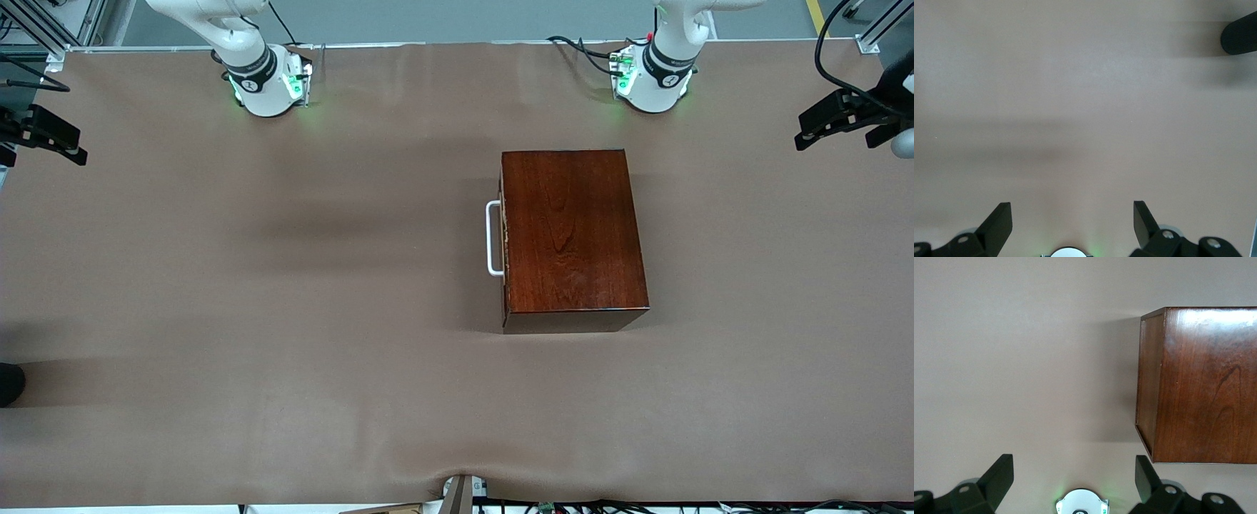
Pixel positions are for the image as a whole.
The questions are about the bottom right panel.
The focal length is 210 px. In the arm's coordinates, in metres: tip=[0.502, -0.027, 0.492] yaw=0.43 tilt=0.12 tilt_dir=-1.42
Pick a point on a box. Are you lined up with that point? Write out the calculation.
Box: pixel (1197, 385)
Going straight down, the gripper lands at: (1089, 375)
Gap right in the picture ≈ 0.234 m
Gap up in the picture ≈ 0.007 m (measured parallel to the ground, though from here the point appears below the landing spot)
Picture right, in the arm's axes = (cos(yaw), sin(yaw)) = (cos(0.43), sin(0.43)) = (0.909, 0.417)
Picture up, in the arm's axes = (-sin(yaw), cos(yaw)) = (-0.417, 0.909)
Move = gap right · picture right + gap up · picture up = 0.234 · (0.909, 0.417) + 0.007 · (-0.417, 0.909) = (0.210, 0.104) m
Goal = tip + move = (0.502, -0.027) + (0.210, 0.104) = (0.712, 0.077) m
Length of the move = √(0.210² + 0.104²) = 0.234 m
Lined up (within 0.02 m)? 0.234 ≥ 0.02, so no
